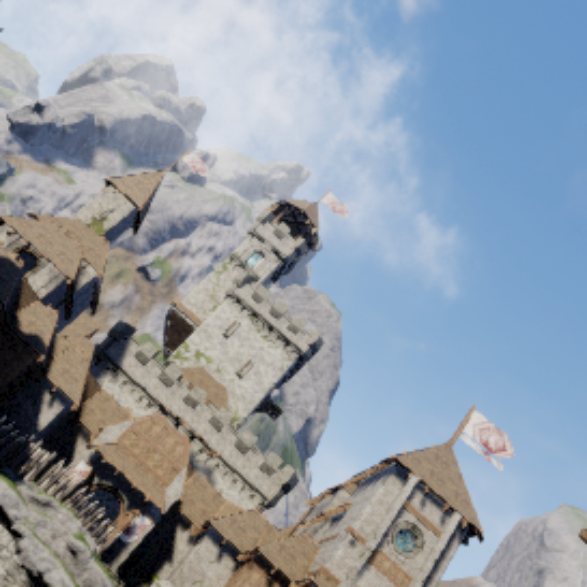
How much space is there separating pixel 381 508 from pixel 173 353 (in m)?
33.5

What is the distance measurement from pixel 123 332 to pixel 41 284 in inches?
635

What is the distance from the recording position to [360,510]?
4172 cm

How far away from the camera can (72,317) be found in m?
54.6

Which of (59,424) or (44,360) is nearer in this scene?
(44,360)

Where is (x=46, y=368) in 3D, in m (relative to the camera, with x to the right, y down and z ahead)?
(-16.11, 4.96, 44.16)

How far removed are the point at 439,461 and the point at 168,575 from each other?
1900cm

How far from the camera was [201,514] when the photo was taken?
46.3m

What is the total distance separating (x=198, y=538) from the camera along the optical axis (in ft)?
149

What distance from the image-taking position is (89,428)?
45.9 m

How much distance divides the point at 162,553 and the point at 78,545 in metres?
12.4

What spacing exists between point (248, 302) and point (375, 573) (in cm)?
3855

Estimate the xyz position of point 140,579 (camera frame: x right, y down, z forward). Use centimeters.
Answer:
(-969, 1806, 4287)

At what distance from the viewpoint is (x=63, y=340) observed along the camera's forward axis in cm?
4697

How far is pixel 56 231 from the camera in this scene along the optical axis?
50.3 metres

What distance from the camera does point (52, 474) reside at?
36.9m

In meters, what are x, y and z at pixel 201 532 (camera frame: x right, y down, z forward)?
(-6.06, 15.49, 44.13)

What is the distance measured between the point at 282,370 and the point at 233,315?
7895 millimetres

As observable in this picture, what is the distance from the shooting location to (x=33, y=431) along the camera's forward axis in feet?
139
